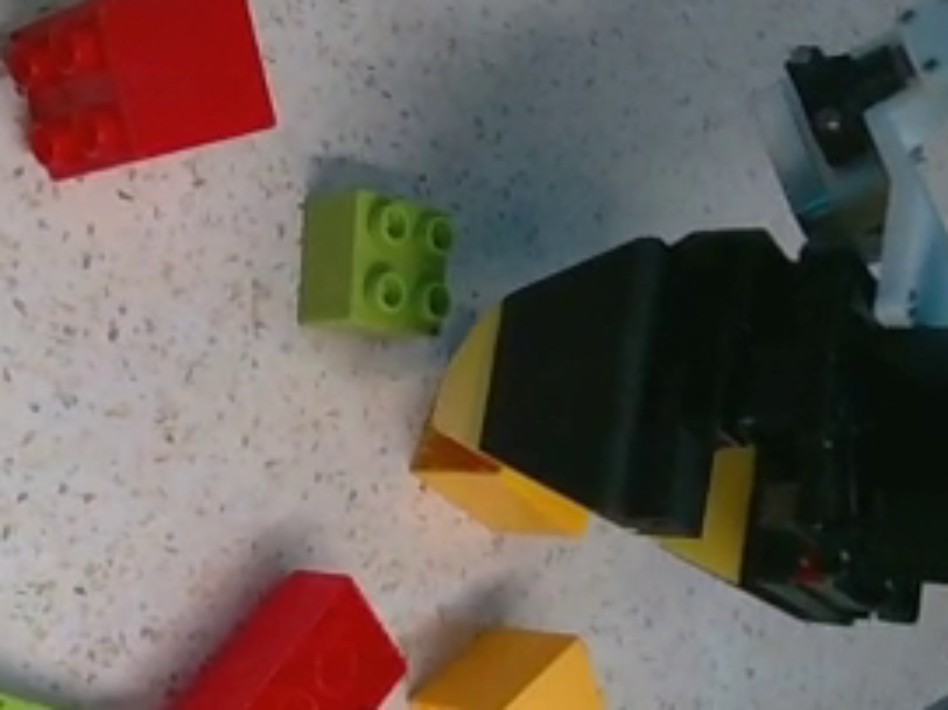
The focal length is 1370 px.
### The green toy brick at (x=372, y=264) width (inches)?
About 1.4 inches.

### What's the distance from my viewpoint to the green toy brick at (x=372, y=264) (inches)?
About 12.8 inches.

